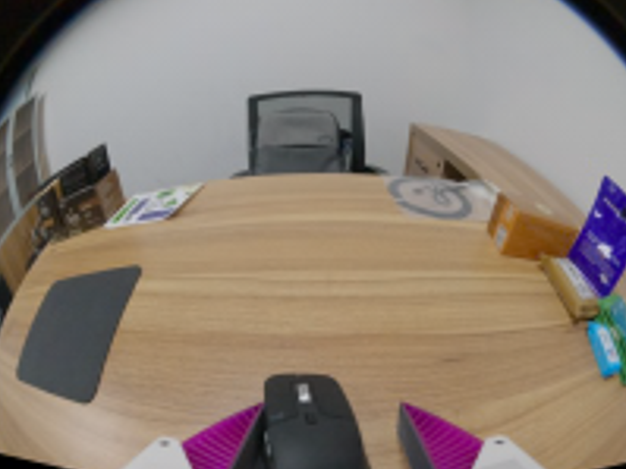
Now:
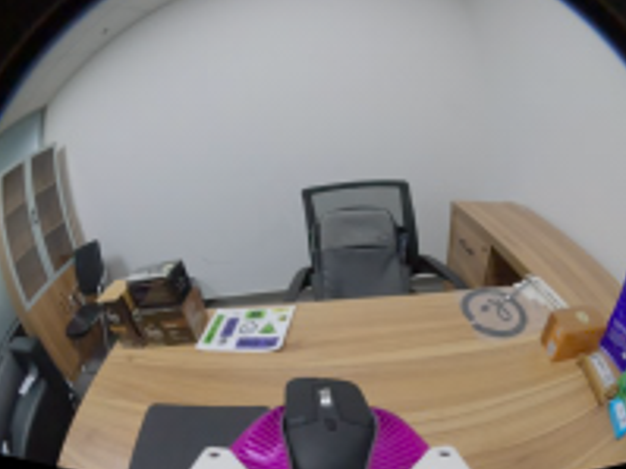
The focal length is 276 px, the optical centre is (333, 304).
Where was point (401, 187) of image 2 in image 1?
[353, 98]
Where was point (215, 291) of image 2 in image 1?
hidden
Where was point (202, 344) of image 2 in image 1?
[110, 223]
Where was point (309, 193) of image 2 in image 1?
[255, 100]
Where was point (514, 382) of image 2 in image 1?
[444, 260]
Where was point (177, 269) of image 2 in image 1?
[98, 150]
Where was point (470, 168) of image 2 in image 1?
[439, 101]
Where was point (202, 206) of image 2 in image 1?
[159, 126]
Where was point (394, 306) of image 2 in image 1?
[309, 180]
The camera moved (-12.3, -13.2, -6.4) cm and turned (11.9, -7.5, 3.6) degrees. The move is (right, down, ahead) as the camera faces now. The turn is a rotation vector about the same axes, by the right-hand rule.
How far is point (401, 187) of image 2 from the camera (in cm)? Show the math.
Match in image 1: (353, 98)
Lens distortion: too large to triangulate
Depth by eye ~ 100.5 cm
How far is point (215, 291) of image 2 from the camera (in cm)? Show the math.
Match in image 1: hidden, so can't triangulate
Depth by eye ~ 192.8 cm
